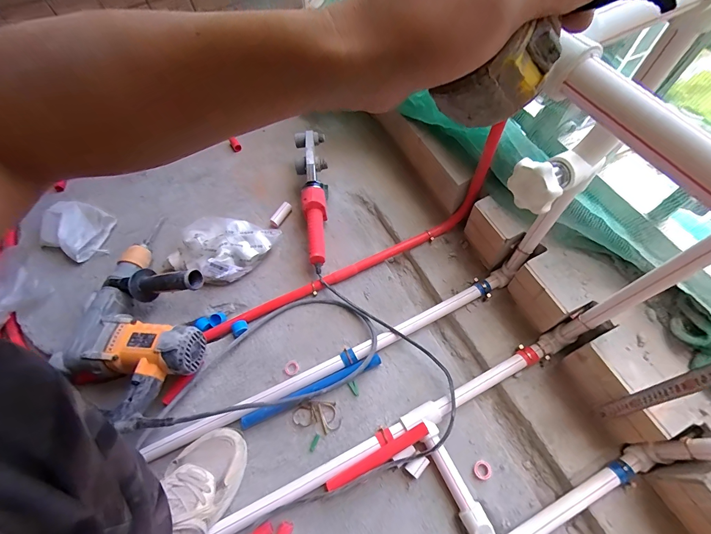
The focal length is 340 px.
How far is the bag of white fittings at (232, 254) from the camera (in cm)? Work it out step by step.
Endpoints: (182, 234), (281, 234)
Real size ≈ 21.6 cm
Size in pixels = 281 − 182 = 99 px
Distance from the camera = focal length × real size ÷ size in pixels = 340 × 21.6 ÷ 99 = 74.2 cm
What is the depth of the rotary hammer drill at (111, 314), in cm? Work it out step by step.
Endpoints: (186, 270), (74, 383)
Real size ≈ 30.5 cm
Size in pixels = √((186 − 74)² + (383 − 270)²) = 159 px
Distance from the camera = focal length × real size ÷ size in pixels = 340 × 30.5 ÷ 159 = 65.2 cm
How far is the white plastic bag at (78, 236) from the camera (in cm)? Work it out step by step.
Endpoints: (43, 212), (104, 243)
Real size ≈ 15.5 cm
Size in pixels = √((104 − 43)² + (243 − 212)²) = 68 px
Distance from the camera = focal length × real size ÷ size in pixels = 340 × 15.5 ÷ 68 = 77.5 cm
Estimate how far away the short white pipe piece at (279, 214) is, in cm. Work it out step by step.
Endpoints: (289, 203), (271, 226)
Real size ≈ 7.0 cm
Size in pixels = √((289 − 271)² + (226 − 203)²) = 29 px
Distance from the camera = focal length × real size ÷ size in pixels = 340 × 7.0 ÷ 29 = 82.1 cm
